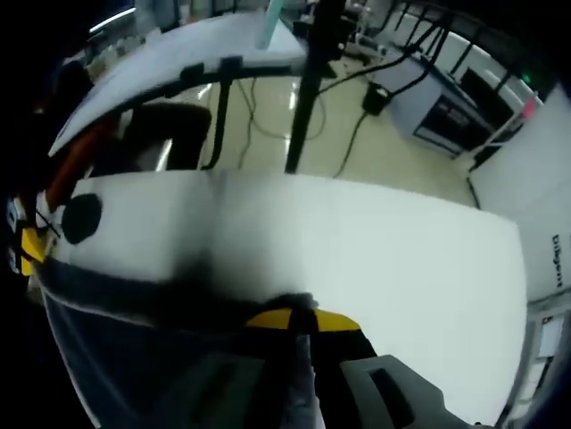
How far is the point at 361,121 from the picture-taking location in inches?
59.13

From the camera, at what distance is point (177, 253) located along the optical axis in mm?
150

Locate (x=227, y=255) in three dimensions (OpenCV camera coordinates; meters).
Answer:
(-0.063, 0.028, 0.159)

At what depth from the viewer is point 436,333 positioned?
15.8 cm

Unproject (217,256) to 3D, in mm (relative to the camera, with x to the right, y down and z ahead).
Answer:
(-72, 30, 157)

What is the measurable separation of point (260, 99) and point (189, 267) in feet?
5.553

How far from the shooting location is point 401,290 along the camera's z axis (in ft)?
0.571

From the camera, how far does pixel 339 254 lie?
178mm

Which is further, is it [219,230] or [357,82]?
[357,82]

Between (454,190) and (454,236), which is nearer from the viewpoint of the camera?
(454,236)

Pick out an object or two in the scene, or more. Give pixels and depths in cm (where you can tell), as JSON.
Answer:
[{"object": "table", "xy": [383, 259], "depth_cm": 18.4}, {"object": "towel", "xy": [134, 357]}, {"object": "stand leg", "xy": [303, 89], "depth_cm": 27.0}]

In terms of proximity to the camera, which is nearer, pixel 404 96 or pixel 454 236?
pixel 454 236

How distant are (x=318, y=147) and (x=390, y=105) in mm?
1190

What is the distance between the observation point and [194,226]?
16.3cm

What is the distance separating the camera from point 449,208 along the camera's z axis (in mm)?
237

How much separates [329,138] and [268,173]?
4.364ft

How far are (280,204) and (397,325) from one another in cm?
17.8

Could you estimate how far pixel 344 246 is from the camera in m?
0.182
